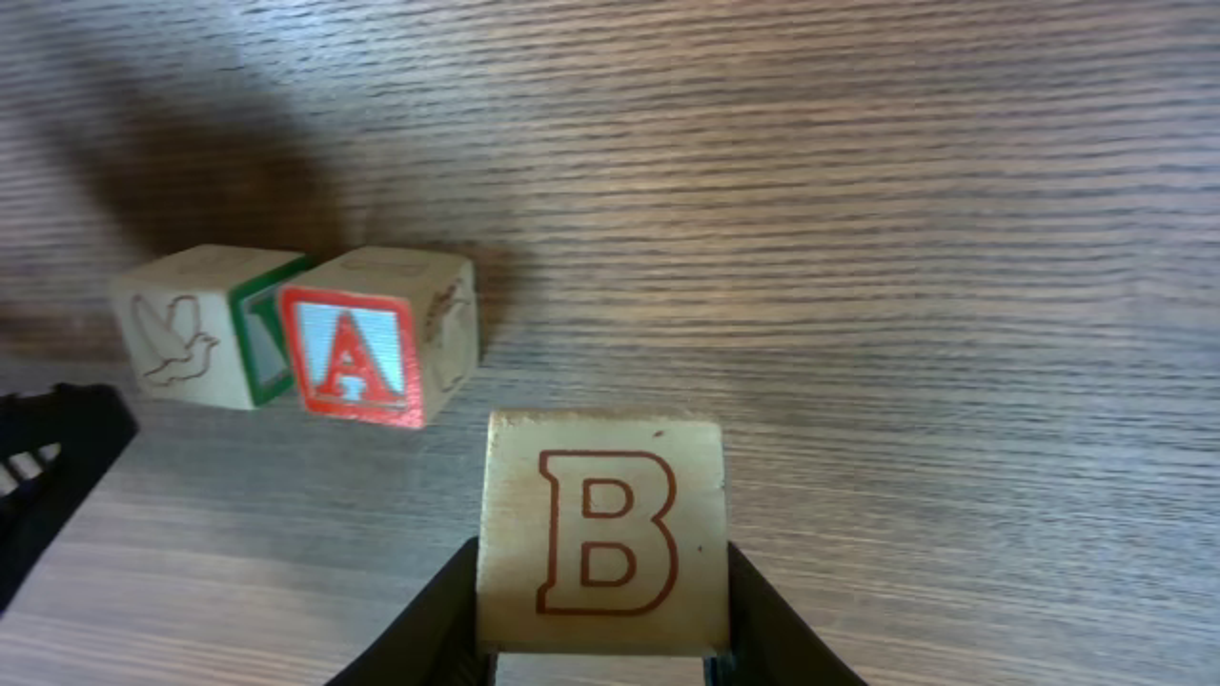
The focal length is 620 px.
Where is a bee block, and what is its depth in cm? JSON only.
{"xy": [193, 303], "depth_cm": 12.9}
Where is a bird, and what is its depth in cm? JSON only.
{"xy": [180, 343], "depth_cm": 13.4}
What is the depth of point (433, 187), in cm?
13.9
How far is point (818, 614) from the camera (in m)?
0.167
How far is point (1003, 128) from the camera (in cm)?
11.2
